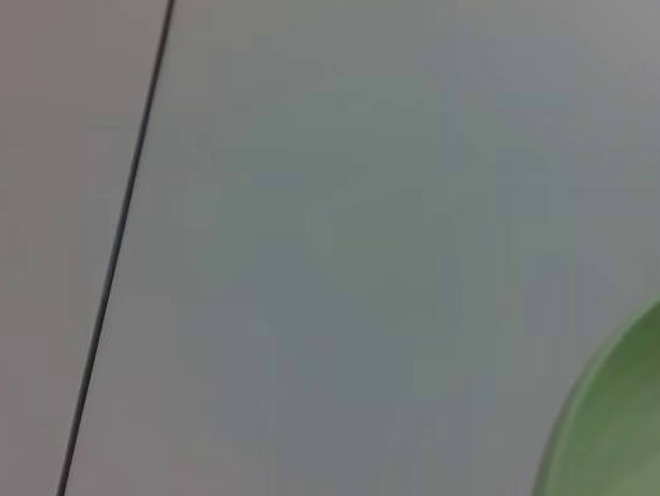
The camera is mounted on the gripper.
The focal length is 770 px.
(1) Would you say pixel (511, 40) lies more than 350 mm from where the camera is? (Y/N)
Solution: Y
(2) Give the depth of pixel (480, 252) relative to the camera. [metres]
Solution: 0.455 m
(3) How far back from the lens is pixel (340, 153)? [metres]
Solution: 0.462 m
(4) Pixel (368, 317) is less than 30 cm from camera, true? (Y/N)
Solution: N
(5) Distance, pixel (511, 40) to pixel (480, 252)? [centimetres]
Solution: 13.9 cm
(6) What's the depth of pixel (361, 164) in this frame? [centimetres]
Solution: 46.1 cm
